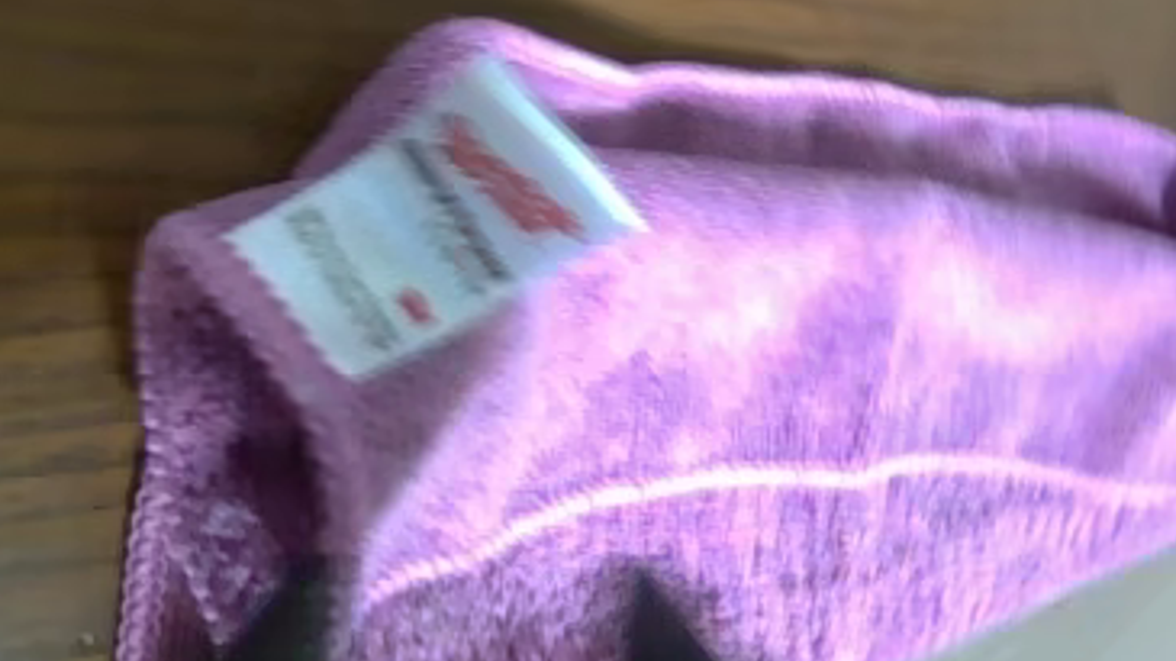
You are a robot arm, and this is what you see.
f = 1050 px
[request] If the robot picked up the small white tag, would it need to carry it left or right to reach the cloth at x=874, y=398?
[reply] Right.
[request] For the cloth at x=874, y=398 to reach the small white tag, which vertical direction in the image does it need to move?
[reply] Up.
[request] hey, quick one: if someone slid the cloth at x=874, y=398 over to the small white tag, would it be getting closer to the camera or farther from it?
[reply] Closer.
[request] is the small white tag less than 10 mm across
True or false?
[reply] False.
